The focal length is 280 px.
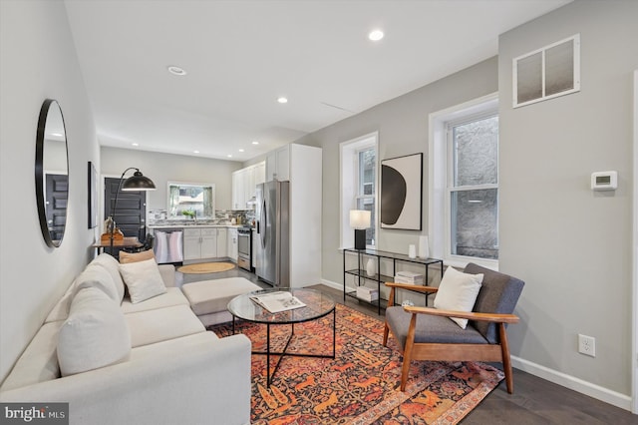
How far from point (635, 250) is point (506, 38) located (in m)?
1.86

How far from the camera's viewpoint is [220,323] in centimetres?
305

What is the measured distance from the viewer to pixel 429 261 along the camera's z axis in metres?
3.10

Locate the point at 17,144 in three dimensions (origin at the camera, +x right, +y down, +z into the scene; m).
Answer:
(-1.28, -0.29, 1.21)

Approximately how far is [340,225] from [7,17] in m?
3.94

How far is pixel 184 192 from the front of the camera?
7.45 m

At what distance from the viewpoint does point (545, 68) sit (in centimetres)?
219

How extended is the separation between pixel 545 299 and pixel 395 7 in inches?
97.4

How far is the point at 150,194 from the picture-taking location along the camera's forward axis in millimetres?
6934

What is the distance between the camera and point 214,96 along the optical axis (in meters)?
3.68

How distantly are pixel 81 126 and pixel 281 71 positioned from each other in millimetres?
2196

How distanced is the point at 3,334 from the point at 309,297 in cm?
202

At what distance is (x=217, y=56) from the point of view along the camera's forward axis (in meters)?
2.73

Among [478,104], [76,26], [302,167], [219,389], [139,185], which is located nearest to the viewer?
[219,389]

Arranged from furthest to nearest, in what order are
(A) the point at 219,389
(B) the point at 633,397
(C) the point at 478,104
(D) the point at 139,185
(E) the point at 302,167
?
(E) the point at 302,167
(D) the point at 139,185
(C) the point at 478,104
(B) the point at 633,397
(A) the point at 219,389

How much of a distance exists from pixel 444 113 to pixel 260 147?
4311mm

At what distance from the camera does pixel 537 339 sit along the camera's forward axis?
2.22m

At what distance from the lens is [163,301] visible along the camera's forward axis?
2.68 m

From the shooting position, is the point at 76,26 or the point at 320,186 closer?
the point at 76,26

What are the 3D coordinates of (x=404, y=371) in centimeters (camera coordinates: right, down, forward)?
(60, 112, 201)

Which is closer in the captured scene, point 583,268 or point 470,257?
point 583,268

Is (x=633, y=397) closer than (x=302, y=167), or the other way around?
(x=633, y=397)

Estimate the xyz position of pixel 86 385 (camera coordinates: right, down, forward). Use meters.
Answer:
(-0.90, 0.67, 1.09)
